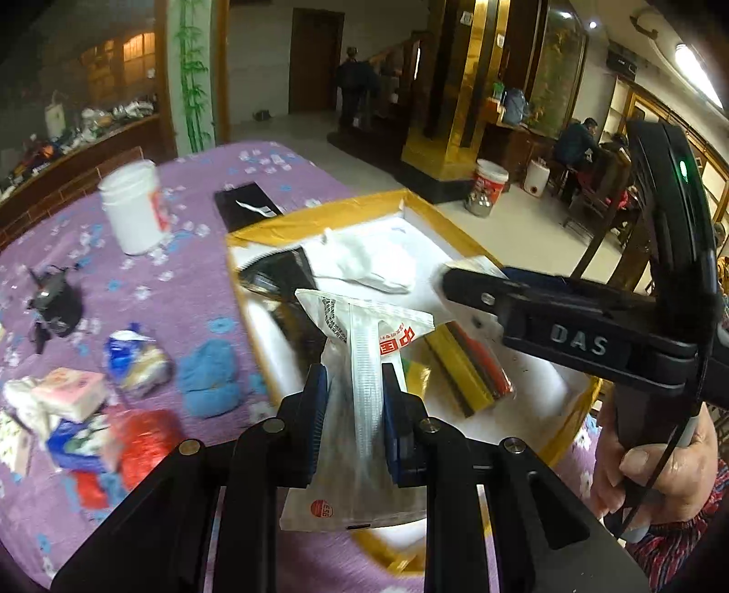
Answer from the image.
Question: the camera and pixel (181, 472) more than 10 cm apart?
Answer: no

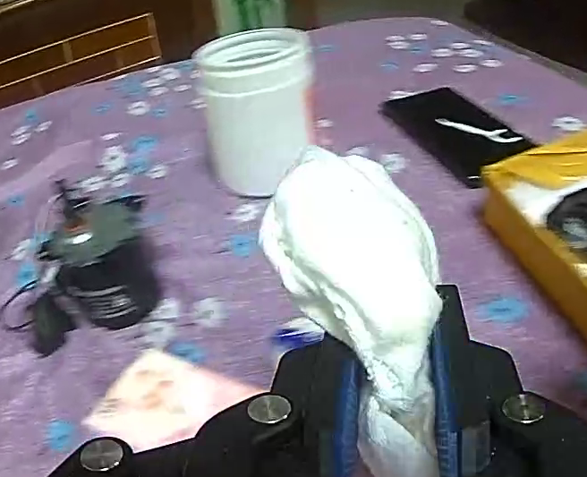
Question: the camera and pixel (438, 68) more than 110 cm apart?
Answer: no

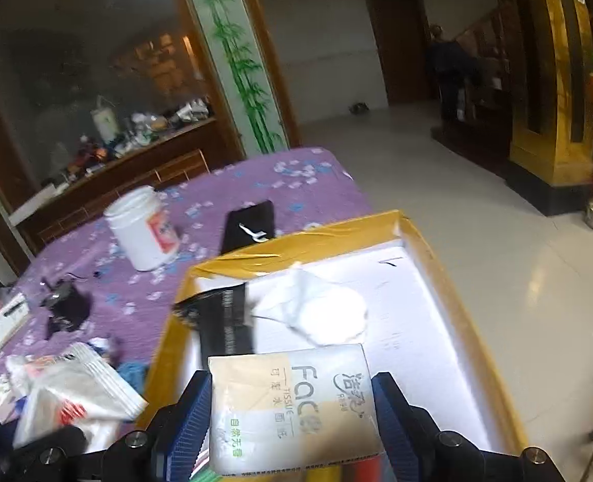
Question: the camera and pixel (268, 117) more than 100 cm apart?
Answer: yes

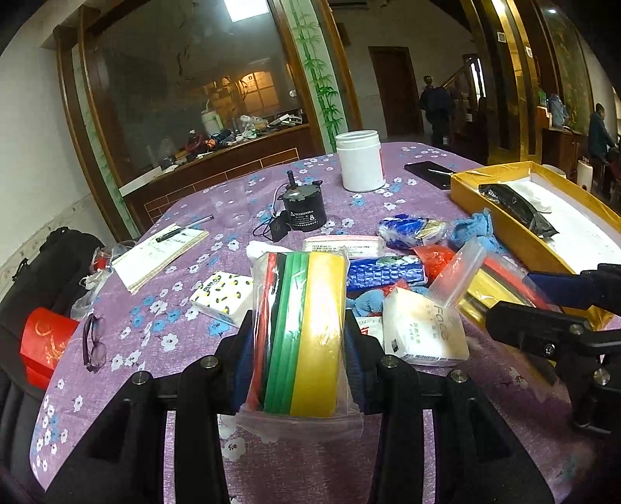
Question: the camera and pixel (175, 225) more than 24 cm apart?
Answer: yes

